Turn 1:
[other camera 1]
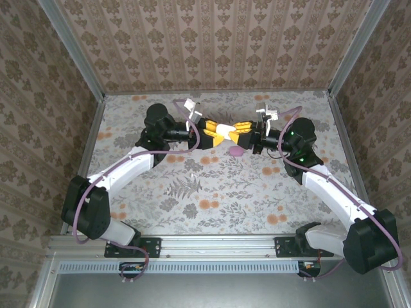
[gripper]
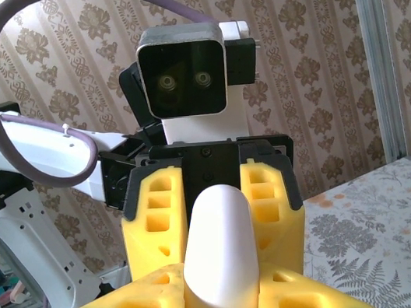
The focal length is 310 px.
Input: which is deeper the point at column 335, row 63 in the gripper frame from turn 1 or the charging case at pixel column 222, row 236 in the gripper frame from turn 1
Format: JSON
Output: {"value": "point at column 335, row 63 in the gripper frame from turn 1"}
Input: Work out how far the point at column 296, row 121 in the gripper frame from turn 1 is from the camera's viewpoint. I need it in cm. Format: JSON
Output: {"value_cm": 78.1}
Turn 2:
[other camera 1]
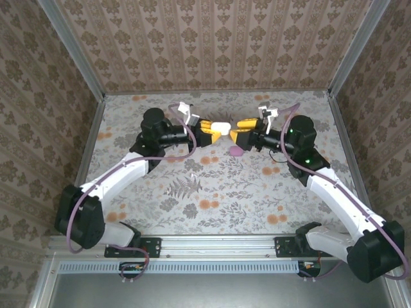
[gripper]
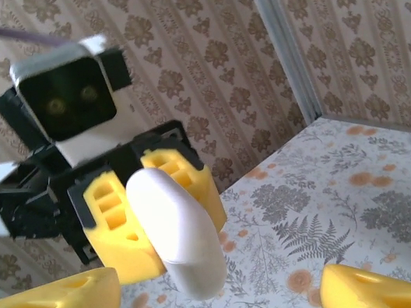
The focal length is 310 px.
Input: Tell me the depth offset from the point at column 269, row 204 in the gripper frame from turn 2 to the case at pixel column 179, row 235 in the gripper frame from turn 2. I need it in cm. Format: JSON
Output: {"value_cm": -54.2}
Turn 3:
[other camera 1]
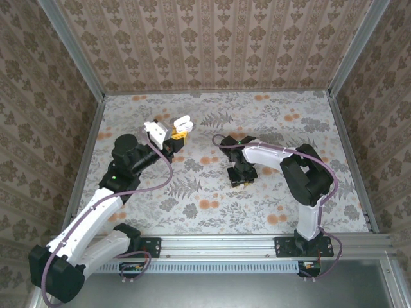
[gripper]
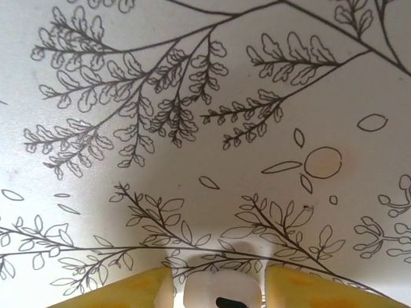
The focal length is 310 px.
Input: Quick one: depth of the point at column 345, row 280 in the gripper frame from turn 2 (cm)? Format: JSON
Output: {"value_cm": 7.6}
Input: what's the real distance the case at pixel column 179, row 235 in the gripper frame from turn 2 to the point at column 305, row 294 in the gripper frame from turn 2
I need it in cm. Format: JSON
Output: {"value_cm": 40.6}
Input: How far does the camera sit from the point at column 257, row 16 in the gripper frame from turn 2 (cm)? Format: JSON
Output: {"value_cm": 79.5}
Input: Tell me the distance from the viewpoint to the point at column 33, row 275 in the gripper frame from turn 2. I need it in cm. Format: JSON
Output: {"value_cm": 73.3}
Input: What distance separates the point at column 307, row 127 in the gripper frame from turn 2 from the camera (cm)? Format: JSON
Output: {"value_cm": 83.9}
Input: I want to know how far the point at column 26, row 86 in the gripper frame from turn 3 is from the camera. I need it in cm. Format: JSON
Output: {"value_cm": 6.5}
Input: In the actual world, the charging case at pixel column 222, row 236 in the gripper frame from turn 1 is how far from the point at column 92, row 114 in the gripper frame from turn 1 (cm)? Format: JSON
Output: {"value_cm": 69.8}
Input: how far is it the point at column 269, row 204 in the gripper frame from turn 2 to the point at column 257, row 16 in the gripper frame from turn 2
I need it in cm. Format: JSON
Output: {"value_cm": 49.2}
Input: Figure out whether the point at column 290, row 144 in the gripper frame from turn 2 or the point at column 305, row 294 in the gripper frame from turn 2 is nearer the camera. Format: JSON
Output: {"value": "point at column 305, row 294 in the gripper frame from turn 2"}
